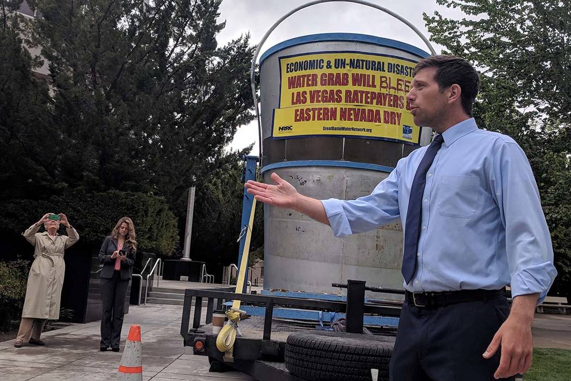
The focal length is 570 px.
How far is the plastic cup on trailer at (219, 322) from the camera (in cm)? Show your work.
Edges: (218, 310), (217, 334)
Real span ≈ 20.1 cm
Apparent span = √((218 - 217)² + (334 - 310)²) = 24 px
Distance = focal length · real span / apparent span = 570 · 20.1 / 24 = 477.4 cm
